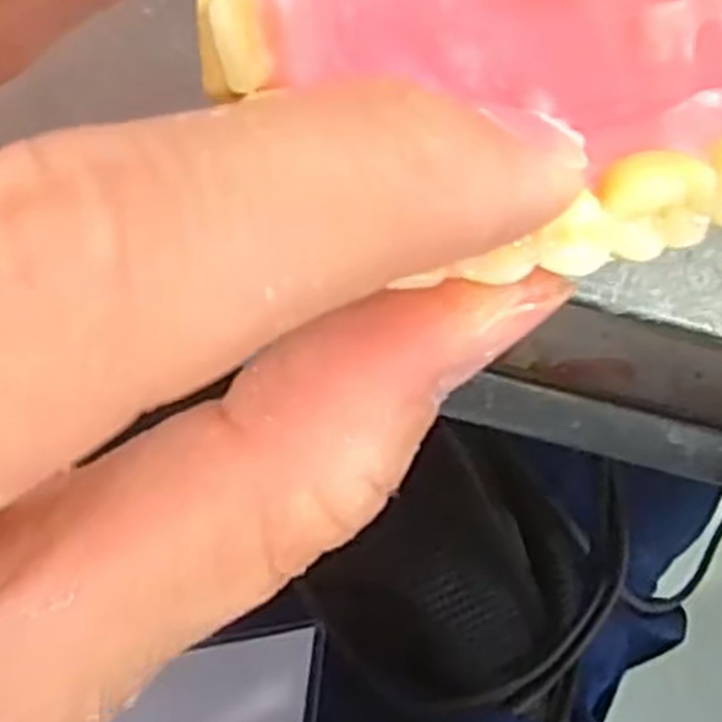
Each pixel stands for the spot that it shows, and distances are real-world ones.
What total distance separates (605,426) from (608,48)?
0.18m

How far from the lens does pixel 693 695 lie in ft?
4.27

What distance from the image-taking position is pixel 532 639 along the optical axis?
0.39 m

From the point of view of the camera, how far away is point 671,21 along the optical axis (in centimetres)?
8.8

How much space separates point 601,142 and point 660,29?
1.7cm

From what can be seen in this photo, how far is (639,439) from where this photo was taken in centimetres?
25.5

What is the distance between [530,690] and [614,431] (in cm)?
16.8

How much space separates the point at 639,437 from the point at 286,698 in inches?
5.53

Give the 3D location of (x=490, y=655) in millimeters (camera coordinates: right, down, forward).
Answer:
(49, 108, 369)

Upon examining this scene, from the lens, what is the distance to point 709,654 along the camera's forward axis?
1299mm

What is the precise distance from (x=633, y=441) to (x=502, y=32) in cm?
18.7

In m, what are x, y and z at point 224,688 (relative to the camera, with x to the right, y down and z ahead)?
(-0.045, 0.105, 0.322)

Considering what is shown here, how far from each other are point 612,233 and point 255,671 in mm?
281

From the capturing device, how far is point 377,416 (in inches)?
3.03

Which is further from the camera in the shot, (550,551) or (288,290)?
(550,551)

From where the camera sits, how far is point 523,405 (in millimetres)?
249

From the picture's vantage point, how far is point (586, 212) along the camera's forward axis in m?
0.07

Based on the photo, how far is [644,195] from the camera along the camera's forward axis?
0.249 feet

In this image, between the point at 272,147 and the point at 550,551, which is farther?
the point at 550,551

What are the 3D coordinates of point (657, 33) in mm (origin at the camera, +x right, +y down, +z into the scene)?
(30, -33, 88)
